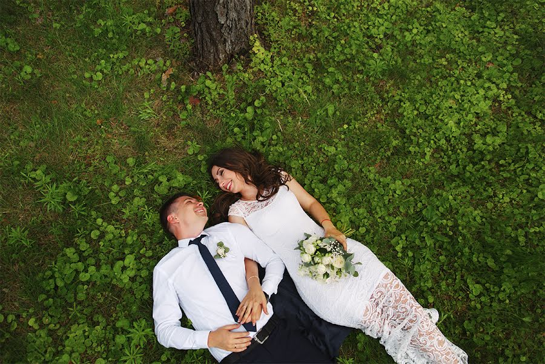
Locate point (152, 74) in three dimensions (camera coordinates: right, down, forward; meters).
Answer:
(-1.80, -1.61, 5.09)

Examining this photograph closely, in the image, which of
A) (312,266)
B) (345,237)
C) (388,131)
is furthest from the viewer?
(388,131)

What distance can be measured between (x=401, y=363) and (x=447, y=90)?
3.83 meters

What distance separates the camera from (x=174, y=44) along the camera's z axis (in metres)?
5.14

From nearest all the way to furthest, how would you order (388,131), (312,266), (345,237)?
(312,266) < (345,237) < (388,131)

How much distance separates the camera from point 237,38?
16.0 ft

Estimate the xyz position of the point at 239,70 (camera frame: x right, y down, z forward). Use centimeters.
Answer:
(-49, -166, 505)

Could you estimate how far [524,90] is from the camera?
202 inches

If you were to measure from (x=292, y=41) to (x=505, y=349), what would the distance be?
4.99m

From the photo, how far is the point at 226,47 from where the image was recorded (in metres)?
4.88

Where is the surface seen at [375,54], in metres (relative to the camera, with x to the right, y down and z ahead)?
(1.58, -1.96, 5.23)

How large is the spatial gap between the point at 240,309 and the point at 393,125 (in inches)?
133

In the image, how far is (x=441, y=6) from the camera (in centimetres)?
552

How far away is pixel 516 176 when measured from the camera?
4676mm

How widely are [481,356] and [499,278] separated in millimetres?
948

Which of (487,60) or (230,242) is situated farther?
(487,60)

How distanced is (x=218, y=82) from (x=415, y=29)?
3.23 meters

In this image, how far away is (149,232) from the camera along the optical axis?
4.48m

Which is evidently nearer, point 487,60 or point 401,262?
point 401,262

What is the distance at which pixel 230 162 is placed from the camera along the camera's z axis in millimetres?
4160

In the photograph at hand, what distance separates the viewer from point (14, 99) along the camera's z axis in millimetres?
4777

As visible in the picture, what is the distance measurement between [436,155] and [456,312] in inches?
82.4
